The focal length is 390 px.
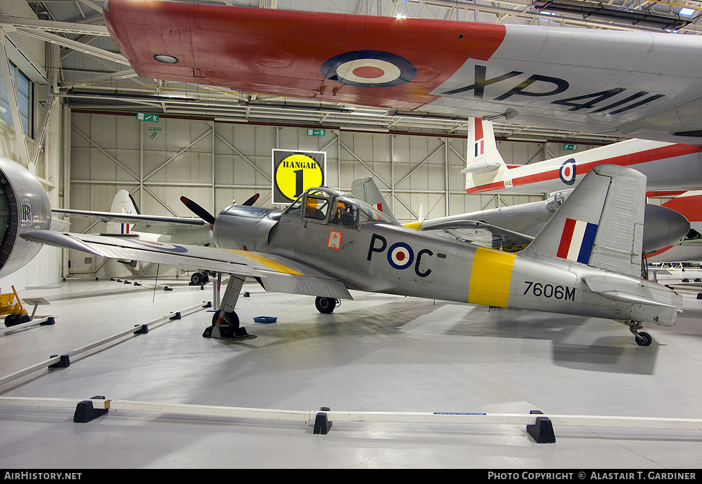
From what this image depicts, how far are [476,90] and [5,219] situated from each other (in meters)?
6.19

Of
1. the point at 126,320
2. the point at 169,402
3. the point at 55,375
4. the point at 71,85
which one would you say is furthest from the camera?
the point at 71,85

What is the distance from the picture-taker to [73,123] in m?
21.6

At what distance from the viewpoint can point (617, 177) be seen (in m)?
5.06

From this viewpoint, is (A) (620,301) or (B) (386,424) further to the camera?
(A) (620,301)

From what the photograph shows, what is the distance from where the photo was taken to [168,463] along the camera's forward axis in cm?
230

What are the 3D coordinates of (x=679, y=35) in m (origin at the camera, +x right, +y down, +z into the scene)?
(3.68, -2.31, 4.35)

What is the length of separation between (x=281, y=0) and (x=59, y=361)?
1483cm

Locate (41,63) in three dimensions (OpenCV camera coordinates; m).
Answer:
(-13.52, -7.80, 16.97)

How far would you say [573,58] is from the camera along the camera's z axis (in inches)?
174

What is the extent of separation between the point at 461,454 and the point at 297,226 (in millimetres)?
4973

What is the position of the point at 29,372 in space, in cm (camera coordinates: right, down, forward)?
(-316, 128, 382)

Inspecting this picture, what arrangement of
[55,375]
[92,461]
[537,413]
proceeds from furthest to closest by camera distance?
[55,375] > [537,413] > [92,461]

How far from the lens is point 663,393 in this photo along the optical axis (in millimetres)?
3525

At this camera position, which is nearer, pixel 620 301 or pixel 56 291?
pixel 620 301

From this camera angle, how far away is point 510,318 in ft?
26.3

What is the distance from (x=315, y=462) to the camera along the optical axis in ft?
7.50

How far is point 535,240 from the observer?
5.47 m

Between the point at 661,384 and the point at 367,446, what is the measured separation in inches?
125

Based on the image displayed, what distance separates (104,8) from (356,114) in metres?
19.0

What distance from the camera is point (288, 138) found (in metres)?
23.8

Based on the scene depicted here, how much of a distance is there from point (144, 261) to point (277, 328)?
9.85ft

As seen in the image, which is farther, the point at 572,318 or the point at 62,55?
the point at 62,55
